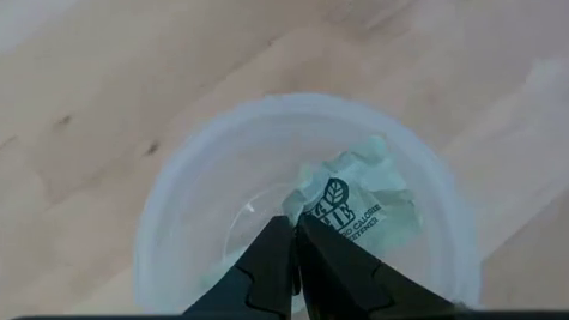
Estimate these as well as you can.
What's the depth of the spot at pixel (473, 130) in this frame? Its depth is about 0.187 metres.
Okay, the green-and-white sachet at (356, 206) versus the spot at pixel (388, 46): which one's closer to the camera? That's the green-and-white sachet at (356, 206).
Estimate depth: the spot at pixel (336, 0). It's about 0.209 metres away.
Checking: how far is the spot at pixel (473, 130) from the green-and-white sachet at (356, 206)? roughly 0.104 metres
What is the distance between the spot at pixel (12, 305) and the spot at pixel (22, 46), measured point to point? 0.140 metres or so.
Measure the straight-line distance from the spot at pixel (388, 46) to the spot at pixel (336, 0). About 0.038 metres apart.
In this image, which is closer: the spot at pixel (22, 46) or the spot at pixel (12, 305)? The nearer one is the spot at pixel (12, 305).
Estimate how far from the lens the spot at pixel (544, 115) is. 0.188 metres from the camera.
